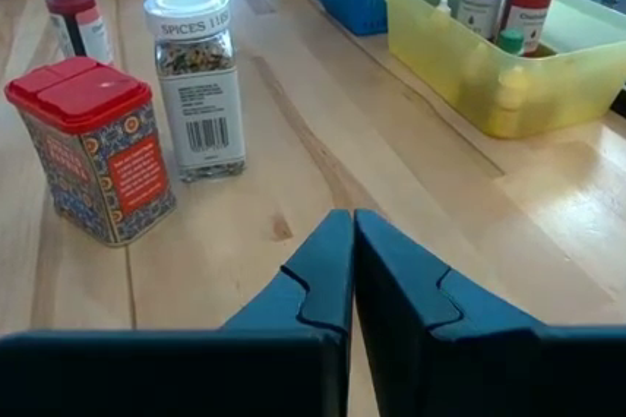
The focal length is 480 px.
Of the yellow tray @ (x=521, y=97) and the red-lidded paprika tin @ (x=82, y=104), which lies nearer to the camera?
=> That's the red-lidded paprika tin.
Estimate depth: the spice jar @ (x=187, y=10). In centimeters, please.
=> 23.9 cm.
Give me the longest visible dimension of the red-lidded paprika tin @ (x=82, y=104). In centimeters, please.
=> Somewhere around 9.8 cm.
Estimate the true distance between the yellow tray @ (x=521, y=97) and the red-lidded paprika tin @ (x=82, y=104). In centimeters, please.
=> Close to 25.7 cm.
